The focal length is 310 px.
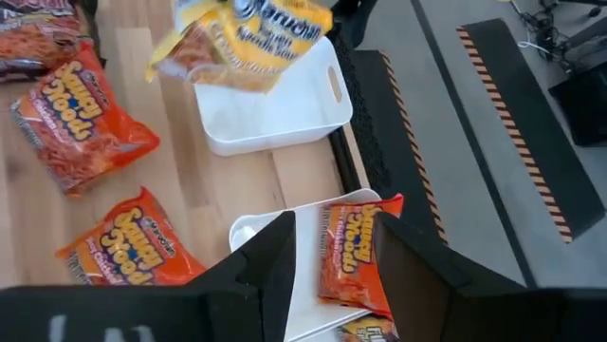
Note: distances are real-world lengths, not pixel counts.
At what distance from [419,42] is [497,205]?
108.2 centimetres

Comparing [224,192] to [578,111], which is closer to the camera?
[224,192]

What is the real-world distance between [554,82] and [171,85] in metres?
2.78

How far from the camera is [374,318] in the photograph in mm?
374

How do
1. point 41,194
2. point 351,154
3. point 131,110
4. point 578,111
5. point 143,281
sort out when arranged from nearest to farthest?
point 143,281, point 41,194, point 131,110, point 351,154, point 578,111

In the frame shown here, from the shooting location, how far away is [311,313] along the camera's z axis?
38.2 cm

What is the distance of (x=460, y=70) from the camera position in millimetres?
1931

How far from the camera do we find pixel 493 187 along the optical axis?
177.3 cm

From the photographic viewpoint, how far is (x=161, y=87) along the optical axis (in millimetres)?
419

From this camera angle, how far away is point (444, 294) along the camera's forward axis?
0.198ft

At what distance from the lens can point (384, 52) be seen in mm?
1758

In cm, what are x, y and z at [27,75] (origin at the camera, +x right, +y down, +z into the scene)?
(-33.2, -11.6, 35.9)

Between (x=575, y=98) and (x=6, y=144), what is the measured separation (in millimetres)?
2879

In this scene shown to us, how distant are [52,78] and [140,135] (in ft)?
0.37

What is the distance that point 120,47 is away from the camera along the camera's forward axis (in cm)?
41.5

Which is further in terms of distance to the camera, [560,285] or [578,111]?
[578,111]

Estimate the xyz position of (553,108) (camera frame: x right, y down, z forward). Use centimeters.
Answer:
(176.1, -45.9, 215.3)

